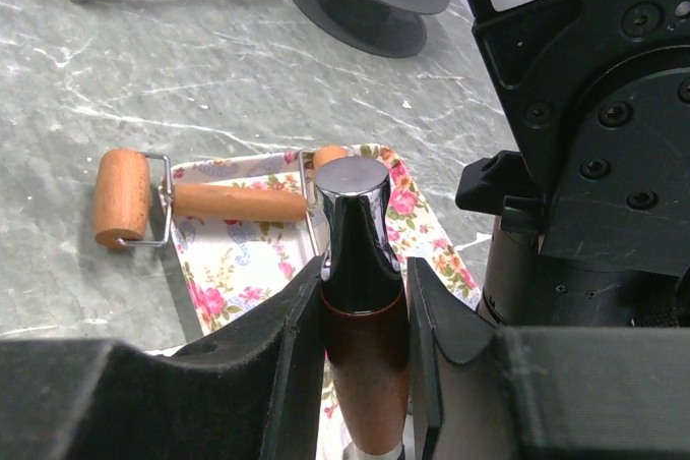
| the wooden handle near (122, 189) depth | 26.7 centimeters. |
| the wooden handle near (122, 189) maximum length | 6.5 centimeters. |
